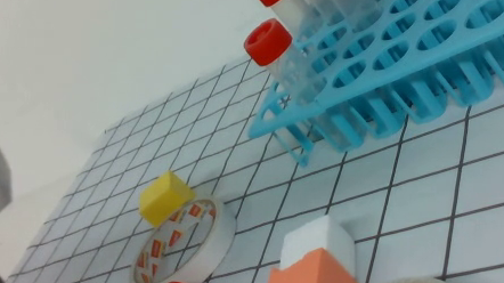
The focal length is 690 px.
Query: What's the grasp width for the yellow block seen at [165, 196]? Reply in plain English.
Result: To fit around the yellow block seen at [165, 196], the fingers should spread 4.5 cm.
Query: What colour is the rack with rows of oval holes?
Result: Light blue
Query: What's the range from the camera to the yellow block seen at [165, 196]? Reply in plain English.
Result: The range from the camera to the yellow block seen at [165, 196] is 56.0 cm.
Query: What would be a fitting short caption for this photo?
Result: Tube rack and small objects on a grid surface
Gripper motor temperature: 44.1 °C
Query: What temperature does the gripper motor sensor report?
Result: 44.1 °C
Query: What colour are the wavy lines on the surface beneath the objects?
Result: The lines are straight, forming a dark grid
